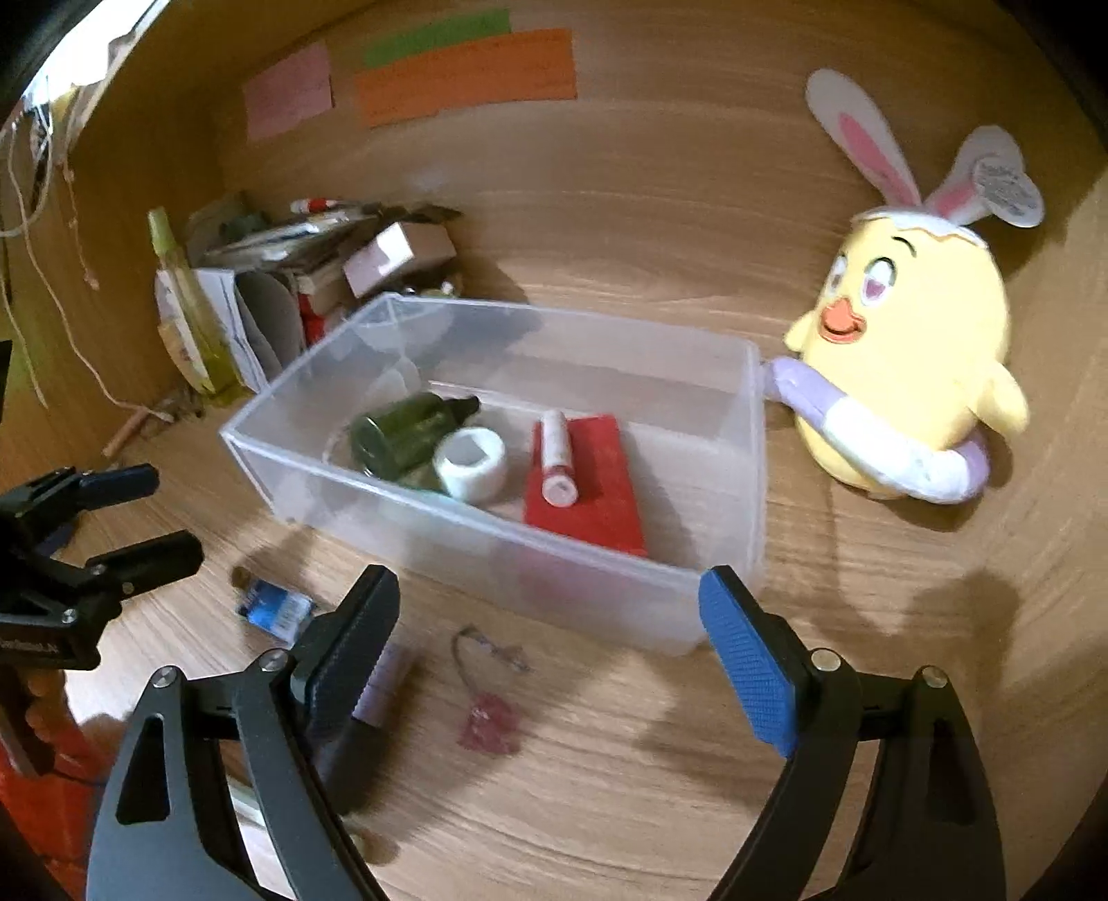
**Question:** Width across the dark green bottle, please. In inches, please. Digits only.
**Answer:** 1.5

**Question:** Could you tell me how far apart the dark green bottle seen at 394,439 and the yellow plush chick seen at 890,345 really are? In inches, please. Digits only.
**Answer:** 10.3

